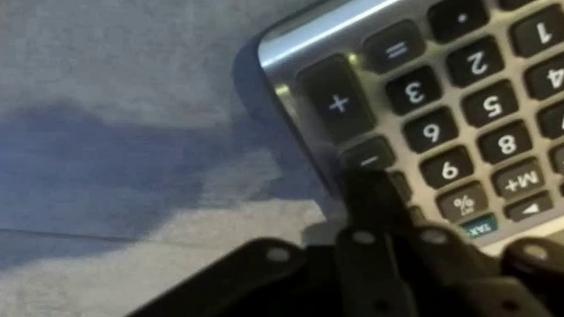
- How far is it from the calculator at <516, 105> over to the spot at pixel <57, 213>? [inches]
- about 5.6 inches
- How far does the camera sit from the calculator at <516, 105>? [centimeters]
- about 16.7 centimeters
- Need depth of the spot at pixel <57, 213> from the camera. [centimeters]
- about 19.5 centimeters
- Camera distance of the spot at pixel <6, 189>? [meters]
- about 0.187 meters
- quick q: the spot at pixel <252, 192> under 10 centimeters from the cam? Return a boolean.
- false
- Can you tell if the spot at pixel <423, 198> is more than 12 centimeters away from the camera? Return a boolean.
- true
